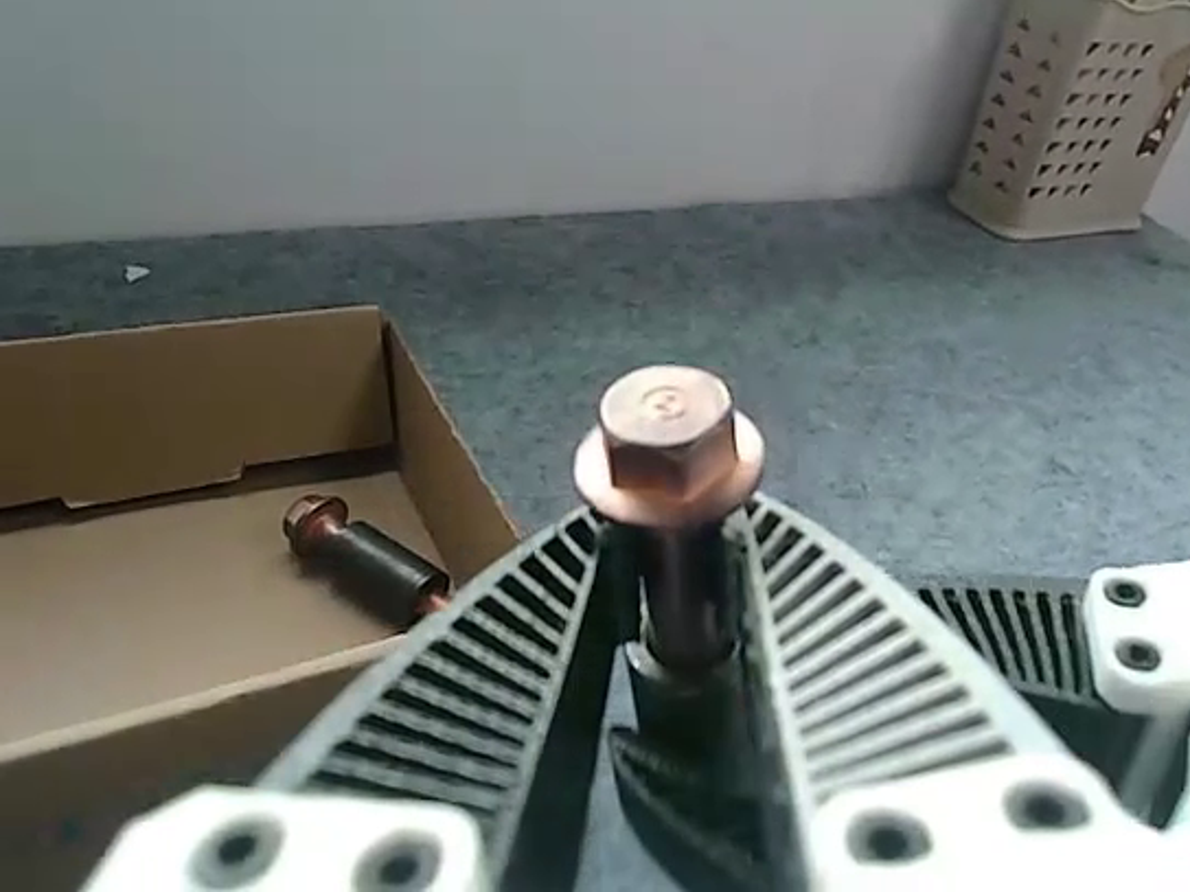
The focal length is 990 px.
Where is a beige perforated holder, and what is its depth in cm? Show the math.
Position in the image: (1099, 75)
Endpoints: (1052, 235), (1124, 3)
Size in pixels = sqrt((1124 - 1052)^2 + (235 - 3)^2) = 243 px
Actual size: about 14.6 cm
Distance from the camera = focal length * actual size / size in pixels = 990 * 14.6 / 243 = 59.5 cm
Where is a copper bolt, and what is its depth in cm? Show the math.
Position in the image: (669, 463)
Endpoints: (668, 367), (668, 529)
Size in pixels = 529 - 367 = 162 px
Actual size: about 1.9 cm
Distance from the camera = focal length * actual size / size in pixels = 990 * 1.9 / 162 = 11.6 cm
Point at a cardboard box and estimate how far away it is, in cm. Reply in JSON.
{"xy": [172, 649], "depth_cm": 27.1}
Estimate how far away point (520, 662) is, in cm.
9.9
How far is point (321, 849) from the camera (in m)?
0.071
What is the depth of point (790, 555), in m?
0.111
